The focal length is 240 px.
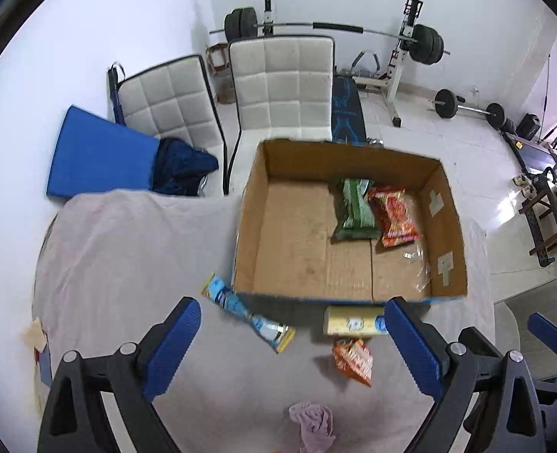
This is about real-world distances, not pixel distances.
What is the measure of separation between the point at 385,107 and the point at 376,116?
0.189 metres

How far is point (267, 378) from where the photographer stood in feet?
1.049

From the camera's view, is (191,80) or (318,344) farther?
(191,80)

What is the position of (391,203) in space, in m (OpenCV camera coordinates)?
(0.202, -0.043, 0.392)

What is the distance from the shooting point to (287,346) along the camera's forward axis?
1.122 feet

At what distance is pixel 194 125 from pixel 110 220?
57.0 centimetres

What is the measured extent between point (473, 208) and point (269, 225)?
5.114 ft

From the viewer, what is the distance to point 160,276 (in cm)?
40.2

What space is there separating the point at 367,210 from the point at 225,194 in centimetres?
59.5

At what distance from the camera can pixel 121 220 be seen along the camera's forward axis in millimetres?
458

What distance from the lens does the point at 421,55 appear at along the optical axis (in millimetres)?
1095

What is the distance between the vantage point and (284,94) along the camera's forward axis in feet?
2.789

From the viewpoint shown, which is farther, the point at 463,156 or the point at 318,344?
the point at 463,156

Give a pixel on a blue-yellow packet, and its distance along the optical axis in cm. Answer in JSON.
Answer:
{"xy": [247, 317], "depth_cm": 36.1}

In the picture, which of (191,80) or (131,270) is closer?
(131,270)

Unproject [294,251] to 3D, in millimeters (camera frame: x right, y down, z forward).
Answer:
(28, 43, 405)

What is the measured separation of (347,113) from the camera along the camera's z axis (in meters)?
1.369

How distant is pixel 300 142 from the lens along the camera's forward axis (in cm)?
37.9
